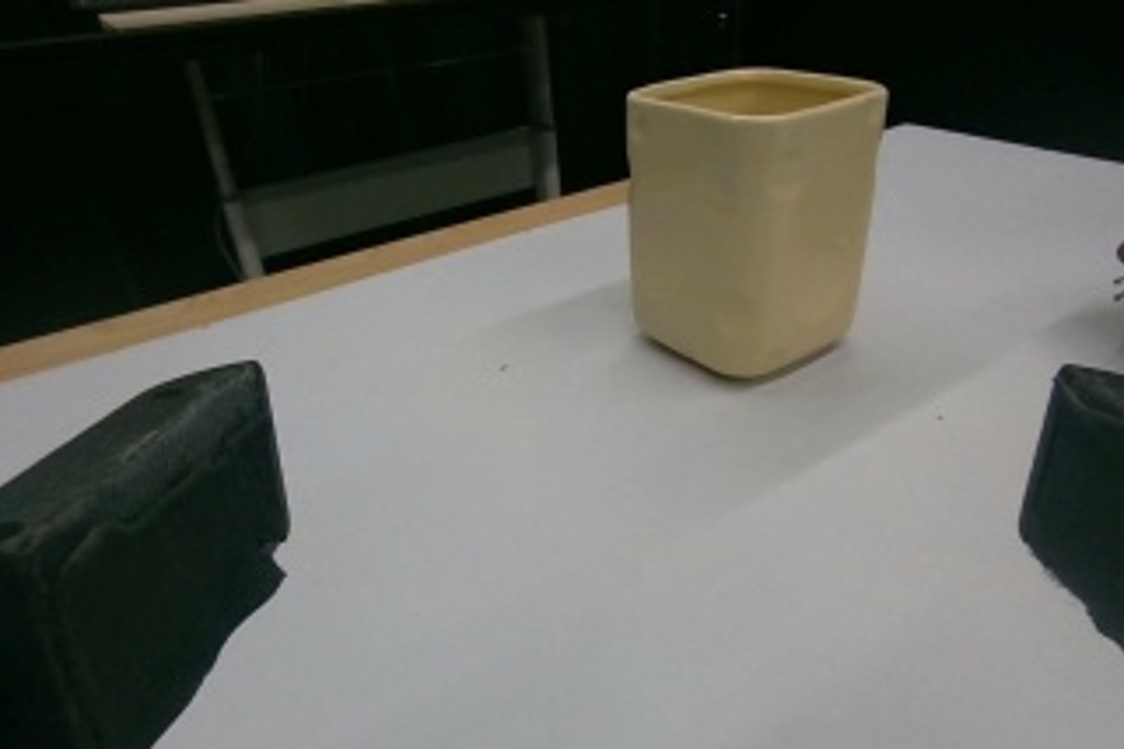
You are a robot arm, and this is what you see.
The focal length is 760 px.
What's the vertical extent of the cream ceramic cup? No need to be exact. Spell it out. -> eleven centimetres
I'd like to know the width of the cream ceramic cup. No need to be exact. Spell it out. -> ten centimetres
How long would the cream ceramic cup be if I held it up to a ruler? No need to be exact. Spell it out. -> fourteen centimetres
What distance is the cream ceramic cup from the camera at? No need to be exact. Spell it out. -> twenty-seven centimetres
